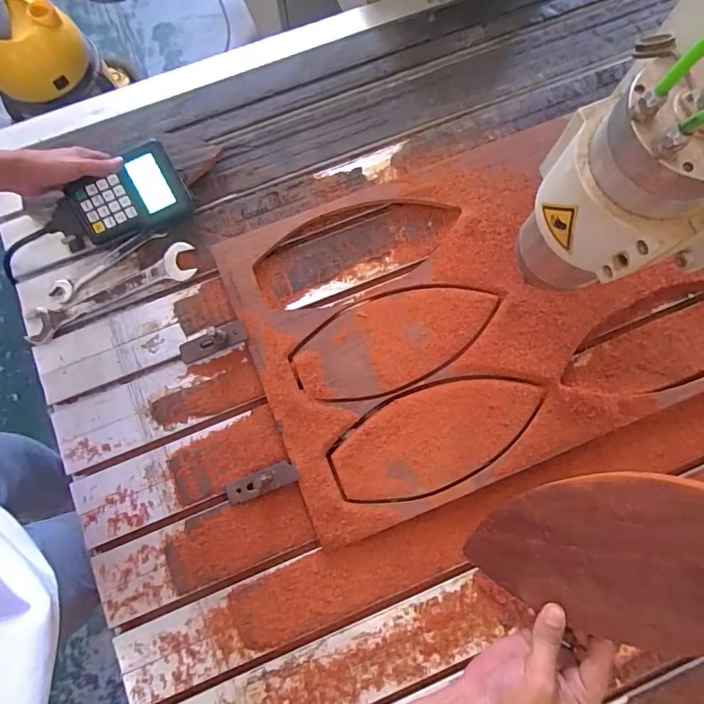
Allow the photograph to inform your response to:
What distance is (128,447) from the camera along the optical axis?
24.90 inches

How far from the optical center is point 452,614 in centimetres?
58.8

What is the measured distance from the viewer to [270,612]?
585 millimetres

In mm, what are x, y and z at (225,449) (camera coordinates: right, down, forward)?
(-169, 131, 628)

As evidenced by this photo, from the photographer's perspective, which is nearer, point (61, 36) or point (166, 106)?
point (166, 106)

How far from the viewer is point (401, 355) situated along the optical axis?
0.643 metres

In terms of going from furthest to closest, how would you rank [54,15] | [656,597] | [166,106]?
[54,15]
[166,106]
[656,597]

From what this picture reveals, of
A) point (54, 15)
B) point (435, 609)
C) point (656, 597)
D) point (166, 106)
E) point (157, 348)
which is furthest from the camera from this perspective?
point (54, 15)

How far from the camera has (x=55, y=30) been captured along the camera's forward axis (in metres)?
1.209

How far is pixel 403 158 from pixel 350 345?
30.5 cm

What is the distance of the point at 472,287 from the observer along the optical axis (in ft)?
2.170

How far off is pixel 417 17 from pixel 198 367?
66.8 cm

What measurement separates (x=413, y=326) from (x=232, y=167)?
0.370 m

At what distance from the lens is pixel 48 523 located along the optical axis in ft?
2.331

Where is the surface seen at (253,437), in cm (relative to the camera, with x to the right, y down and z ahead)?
(-13.3, 11.6, 63.1)

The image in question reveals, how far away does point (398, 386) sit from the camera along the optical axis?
635mm

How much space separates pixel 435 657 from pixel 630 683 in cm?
23.9

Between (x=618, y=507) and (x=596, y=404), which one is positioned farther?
(x=596, y=404)

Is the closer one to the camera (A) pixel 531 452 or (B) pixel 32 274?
(A) pixel 531 452

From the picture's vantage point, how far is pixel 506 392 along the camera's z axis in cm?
62.7

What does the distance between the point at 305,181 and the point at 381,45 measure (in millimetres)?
270

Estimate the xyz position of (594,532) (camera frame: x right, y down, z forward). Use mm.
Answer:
(185, 138, 357)

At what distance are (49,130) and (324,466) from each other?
64.9 centimetres
